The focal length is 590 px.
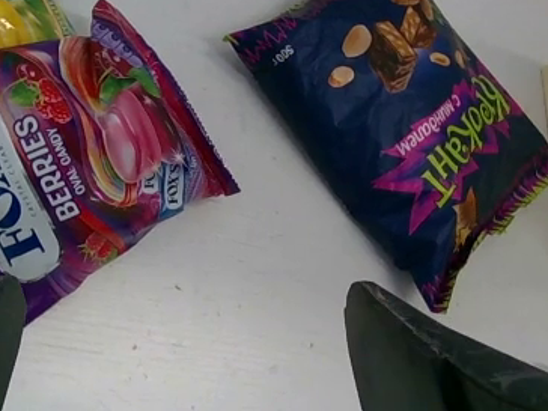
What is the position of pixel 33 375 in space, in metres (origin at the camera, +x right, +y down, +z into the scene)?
(-0.122, 0.086, 0.285)

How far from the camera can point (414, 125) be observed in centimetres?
40.1

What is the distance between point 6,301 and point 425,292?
0.316m

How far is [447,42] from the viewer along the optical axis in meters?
0.439

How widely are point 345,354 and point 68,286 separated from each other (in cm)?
18.4

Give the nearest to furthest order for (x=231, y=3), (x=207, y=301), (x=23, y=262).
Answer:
(x=23, y=262)
(x=207, y=301)
(x=231, y=3)

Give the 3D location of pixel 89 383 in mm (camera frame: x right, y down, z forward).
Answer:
(-97, 93, 298)

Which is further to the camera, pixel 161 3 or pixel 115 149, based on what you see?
pixel 161 3

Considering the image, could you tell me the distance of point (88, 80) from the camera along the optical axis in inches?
11.50

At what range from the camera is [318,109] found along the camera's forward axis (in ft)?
1.277

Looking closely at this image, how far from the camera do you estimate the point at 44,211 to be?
279 millimetres

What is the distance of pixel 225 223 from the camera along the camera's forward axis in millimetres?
368

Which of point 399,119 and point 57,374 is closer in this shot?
point 57,374

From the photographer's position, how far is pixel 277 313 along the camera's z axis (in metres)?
0.368

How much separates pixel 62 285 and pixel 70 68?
0.111m

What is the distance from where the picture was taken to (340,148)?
39.5cm

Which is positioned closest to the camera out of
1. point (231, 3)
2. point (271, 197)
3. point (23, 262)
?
point (23, 262)

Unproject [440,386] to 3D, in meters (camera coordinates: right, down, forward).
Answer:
(0.025, 0.028, 0.093)

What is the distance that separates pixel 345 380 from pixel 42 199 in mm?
219

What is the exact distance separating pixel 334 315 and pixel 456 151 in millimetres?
136

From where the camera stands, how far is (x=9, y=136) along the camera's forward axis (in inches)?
10.56

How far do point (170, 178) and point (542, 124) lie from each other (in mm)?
394

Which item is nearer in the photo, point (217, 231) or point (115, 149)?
point (115, 149)
